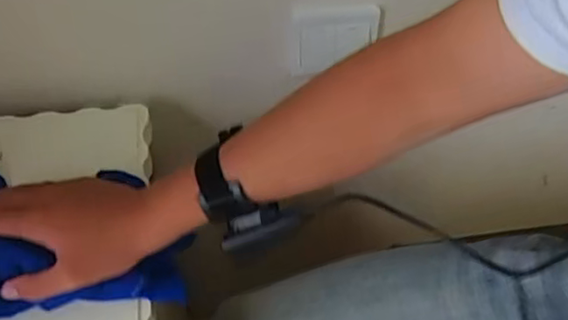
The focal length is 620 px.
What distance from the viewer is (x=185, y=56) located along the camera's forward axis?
0.58 meters

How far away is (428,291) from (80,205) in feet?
0.95

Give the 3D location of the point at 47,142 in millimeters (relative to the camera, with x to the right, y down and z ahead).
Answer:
(-218, -15, 585)

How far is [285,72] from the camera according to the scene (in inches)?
25.35

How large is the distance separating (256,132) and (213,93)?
0.21 m

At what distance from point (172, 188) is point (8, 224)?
0.12m

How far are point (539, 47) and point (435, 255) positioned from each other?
0.838 ft

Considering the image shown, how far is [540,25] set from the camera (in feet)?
1.04

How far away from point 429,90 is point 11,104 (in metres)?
0.41

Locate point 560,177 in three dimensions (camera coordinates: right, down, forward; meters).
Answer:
(0.401, 0.025, 0.876)

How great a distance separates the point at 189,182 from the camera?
1.590ft

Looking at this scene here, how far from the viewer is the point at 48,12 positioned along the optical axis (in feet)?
1.66

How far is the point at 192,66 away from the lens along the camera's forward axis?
0.60m

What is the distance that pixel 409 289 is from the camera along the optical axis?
1.699ft

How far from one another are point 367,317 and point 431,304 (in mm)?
56

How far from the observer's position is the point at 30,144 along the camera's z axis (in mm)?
584

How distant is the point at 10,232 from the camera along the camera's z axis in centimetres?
47.0

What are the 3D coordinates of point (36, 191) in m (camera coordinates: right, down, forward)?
(-0.196, 0.025, 0.502)

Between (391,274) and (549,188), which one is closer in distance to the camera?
(391,274)
